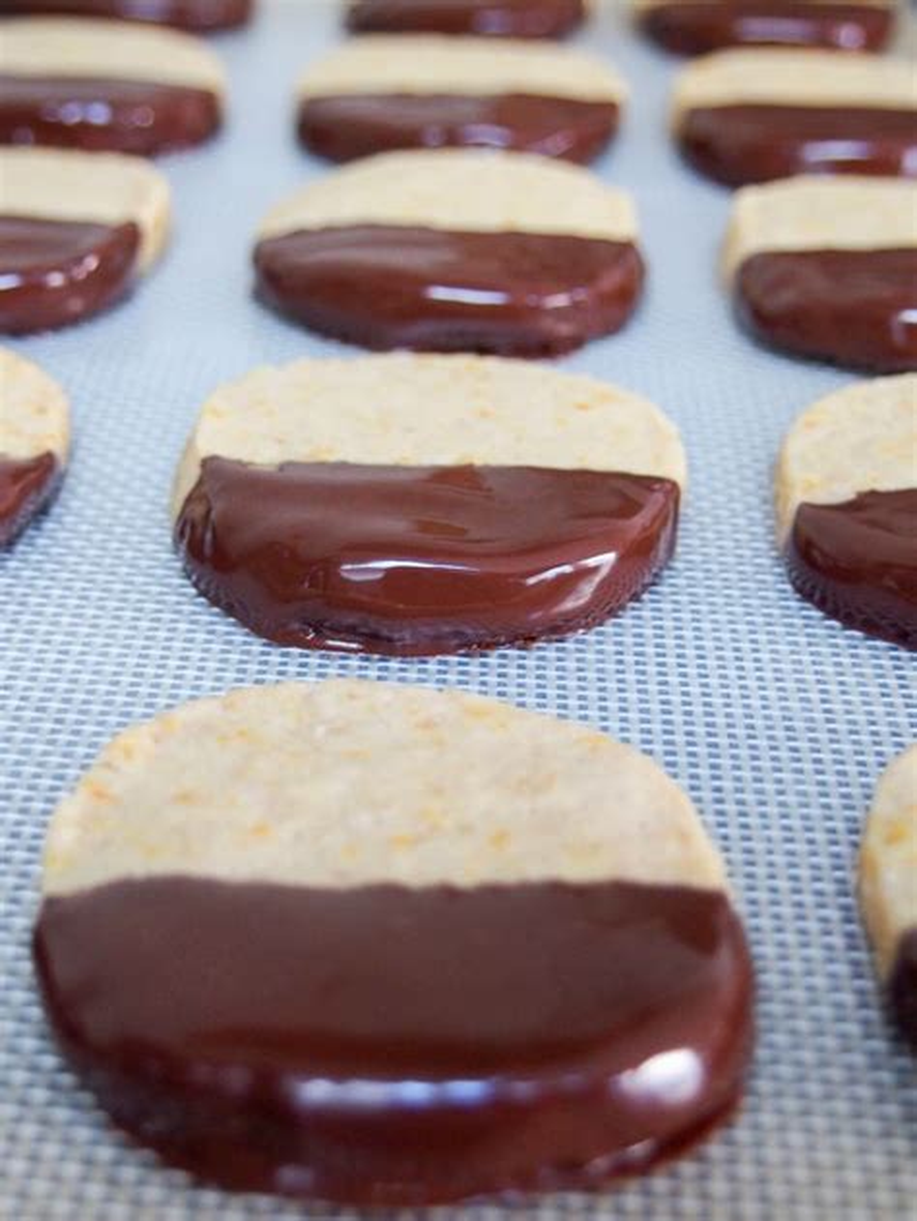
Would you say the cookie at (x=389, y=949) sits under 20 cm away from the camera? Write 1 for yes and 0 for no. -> 1
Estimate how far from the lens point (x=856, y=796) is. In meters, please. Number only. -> 0.193
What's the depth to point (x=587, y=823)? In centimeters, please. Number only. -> 17.4
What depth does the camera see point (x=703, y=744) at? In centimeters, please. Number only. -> 19.8
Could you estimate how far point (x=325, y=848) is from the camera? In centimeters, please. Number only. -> 17.2
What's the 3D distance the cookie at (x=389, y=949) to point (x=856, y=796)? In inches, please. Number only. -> 1.9
